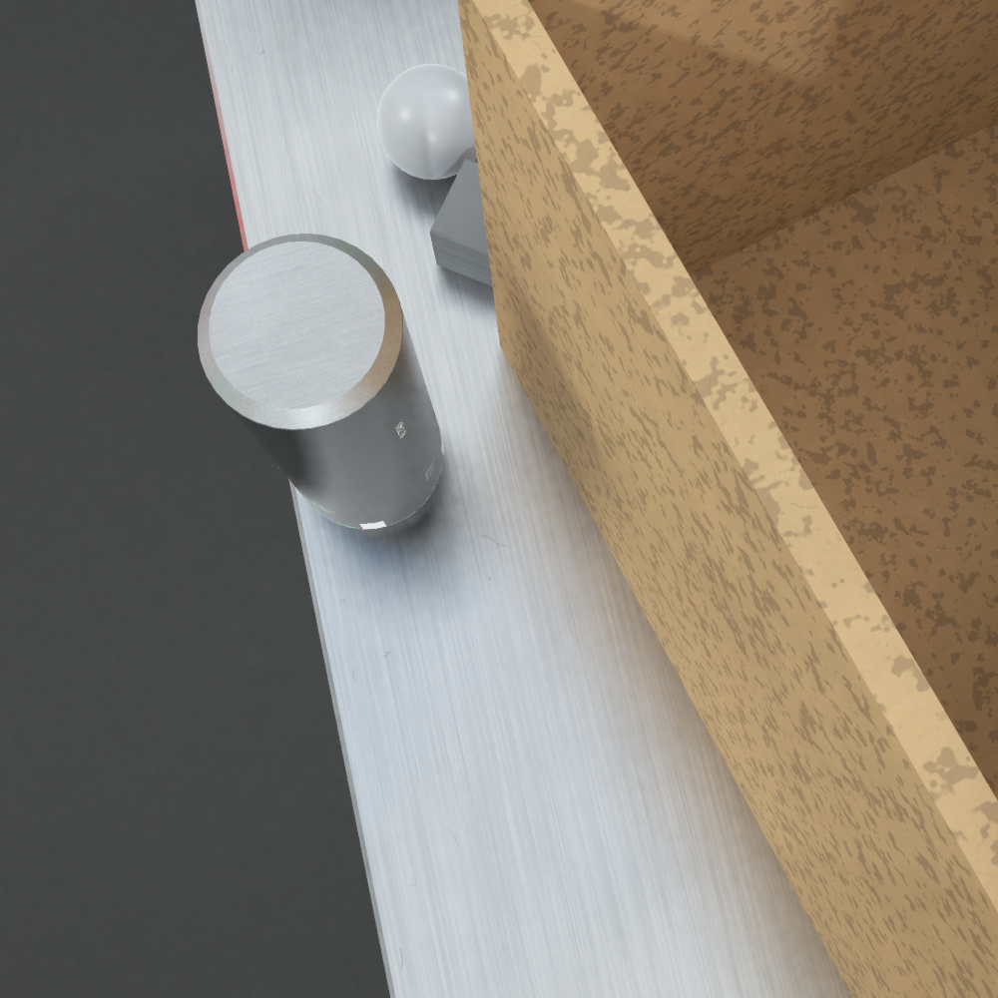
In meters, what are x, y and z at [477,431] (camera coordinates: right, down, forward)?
(-0.008, -0.024, 0.462)

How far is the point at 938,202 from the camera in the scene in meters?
0.47

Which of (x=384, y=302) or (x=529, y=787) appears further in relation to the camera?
(x=529, y=787)

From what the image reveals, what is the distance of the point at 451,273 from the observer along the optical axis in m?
0.48

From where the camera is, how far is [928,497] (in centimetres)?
44.7

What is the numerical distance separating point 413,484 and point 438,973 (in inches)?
6.22

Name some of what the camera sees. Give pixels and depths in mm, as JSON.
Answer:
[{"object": "can", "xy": [324, 376], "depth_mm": 328}]

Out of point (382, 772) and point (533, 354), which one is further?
point (382, 772)

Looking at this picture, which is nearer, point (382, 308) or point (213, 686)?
point (382, 308)

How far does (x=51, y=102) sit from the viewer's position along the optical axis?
1.32 metres

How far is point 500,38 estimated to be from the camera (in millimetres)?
251

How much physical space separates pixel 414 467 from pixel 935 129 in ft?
0.71

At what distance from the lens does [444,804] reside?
0.43 meters

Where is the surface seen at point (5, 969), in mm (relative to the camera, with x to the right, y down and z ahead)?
(-429, 409, 1138)

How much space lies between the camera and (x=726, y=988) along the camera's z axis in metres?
0.42

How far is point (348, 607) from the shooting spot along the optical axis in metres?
0.45

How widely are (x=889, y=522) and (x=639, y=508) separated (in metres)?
0.13

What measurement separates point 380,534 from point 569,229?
0.21 metres
